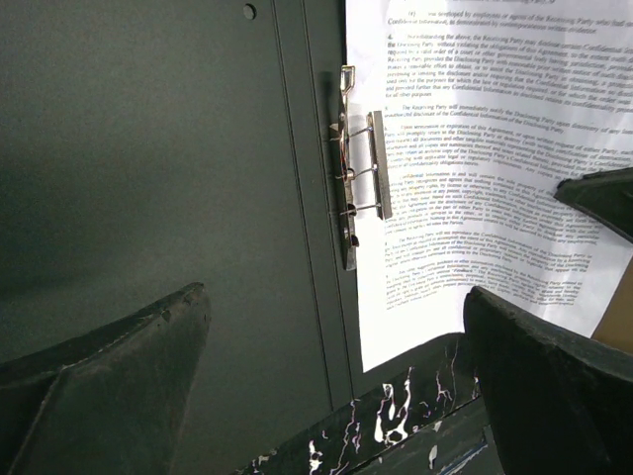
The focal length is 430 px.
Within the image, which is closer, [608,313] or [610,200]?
[610,200]

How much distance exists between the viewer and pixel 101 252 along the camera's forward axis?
0.693 ft

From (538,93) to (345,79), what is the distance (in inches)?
4.66

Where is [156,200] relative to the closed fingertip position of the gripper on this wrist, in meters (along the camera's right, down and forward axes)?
(-0.087, -0.038, 0.072)

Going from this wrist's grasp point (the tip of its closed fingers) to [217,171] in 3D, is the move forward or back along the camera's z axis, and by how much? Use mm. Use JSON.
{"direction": "forward", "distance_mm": 86}

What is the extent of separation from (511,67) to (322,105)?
118 millimetres

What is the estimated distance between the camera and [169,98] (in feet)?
0.708

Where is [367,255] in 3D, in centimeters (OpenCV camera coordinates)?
(3.7, 1.3, 30.6)

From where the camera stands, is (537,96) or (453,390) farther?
(453,390)

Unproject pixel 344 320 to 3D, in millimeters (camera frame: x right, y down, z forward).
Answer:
(21, 59, 305)

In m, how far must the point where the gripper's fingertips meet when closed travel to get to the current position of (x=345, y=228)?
0.141

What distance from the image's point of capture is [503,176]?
288mm

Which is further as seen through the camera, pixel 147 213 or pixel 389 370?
pixel 389 370

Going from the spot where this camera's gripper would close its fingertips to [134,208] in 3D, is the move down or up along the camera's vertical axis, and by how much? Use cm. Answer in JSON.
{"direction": "up", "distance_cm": 3.4}

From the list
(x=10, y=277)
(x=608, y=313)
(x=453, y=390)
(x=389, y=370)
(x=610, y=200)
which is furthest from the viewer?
(x=608, y=313)

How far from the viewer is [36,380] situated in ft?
0.227

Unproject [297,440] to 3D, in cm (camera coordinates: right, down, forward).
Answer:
(-1.3, 14.4, 30.2)

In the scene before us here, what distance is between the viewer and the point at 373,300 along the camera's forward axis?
0.316 metres

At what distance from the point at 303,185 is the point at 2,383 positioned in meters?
0.211

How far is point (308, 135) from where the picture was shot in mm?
262

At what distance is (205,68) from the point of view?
22.2 centimetres

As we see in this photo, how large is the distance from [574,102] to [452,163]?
8.3 cm

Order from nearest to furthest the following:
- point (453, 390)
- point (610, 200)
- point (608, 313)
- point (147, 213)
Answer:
1. point (147, 213)
2. point (610, 200)
3. point (453, 390)
4. point (608, 313)

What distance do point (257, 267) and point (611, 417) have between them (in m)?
0.211

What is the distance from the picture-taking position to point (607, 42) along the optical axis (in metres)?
0.223

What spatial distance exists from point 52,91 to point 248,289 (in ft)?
0.451

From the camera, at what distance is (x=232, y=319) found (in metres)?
0.257
